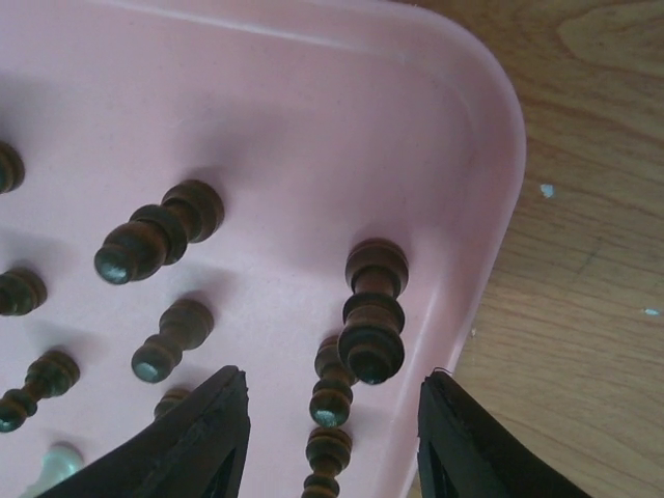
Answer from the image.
The distance from the camera to the spot at pixel (399,176) is 4.2 in.
The distance from the camera to the spot at pixel (499,176) is 3.8 in.
The distance from the camera to the spot at pixel (298,178) is 4.4 in.
The distance from the camera to the spot at pixel (469,148) is 4.0 in.
The distance from the camera to the spot at pixel (282,271) is 4.8 in.
